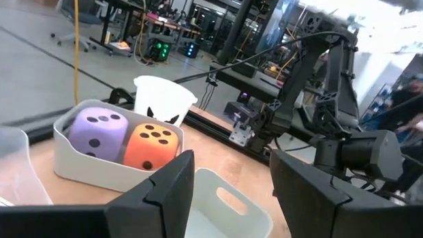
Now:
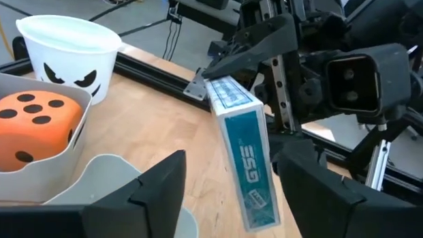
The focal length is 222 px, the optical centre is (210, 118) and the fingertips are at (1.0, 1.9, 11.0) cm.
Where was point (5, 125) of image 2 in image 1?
[144, 142]
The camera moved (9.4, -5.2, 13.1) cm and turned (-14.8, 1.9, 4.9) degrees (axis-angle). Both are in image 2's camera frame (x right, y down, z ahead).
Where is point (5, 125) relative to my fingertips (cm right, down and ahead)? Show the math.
In image 1: (144, 142)
Lens distortion: small
Corrected for the turn = (144, 142) rotated by (14.8, -1.9, -4.9) degrees = (136, 90)
Parallax in x = 136 - 5 = 131 px
Pixels from centre = 136 - 210 = -74 px
Depth = (focal length * move right - pixels from centre * move ahead) / parallax = (222 * 9.4 - (-74) * 13.1) / 131 = (2086.8 - (-969.4)) / 131 = 3056.2 / 131 = 23.3 cm
Right of the camera ~ -21.9 cm
Down from the camera ~ 0.8 cm
Offset = (right, down, depth) - fingertips = (-21.9, 0.8, 23.3) - (1.0, 1.9, 11.0) = (-22.9, -1.1, 12.3) cm
Between the fingers? no
